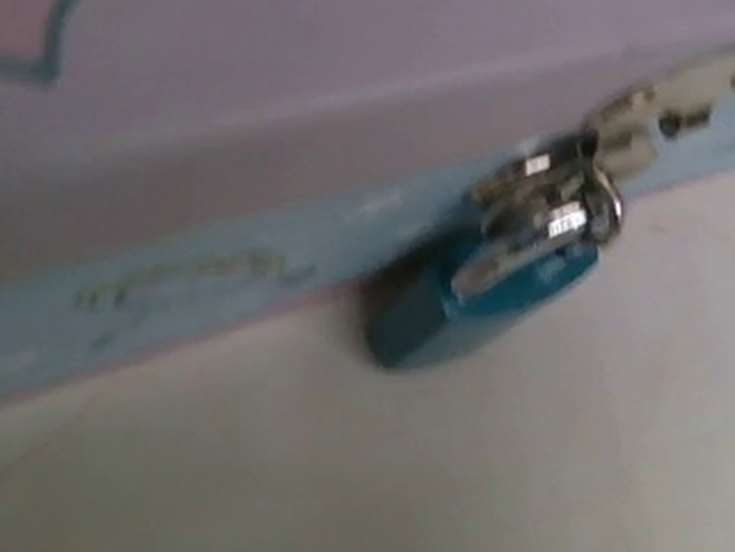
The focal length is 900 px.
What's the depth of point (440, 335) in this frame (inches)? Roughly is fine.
Approximately 4 in.
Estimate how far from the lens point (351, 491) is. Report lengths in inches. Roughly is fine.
It's about 5 in away.
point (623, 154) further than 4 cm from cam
Yes.
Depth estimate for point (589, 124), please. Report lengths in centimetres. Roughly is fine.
Close to 8 cm.
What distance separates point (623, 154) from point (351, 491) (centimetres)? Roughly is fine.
That's roughly 6 cm.
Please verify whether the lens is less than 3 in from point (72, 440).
No.
